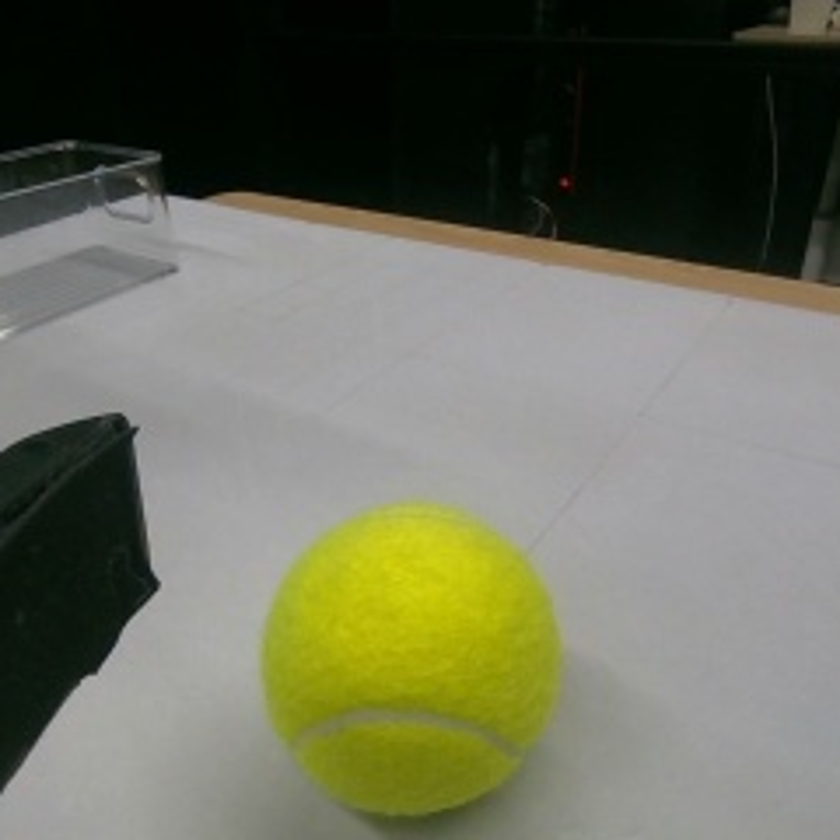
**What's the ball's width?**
Roughly 2.5 inches.

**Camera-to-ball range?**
Roughly 5.6 inches.

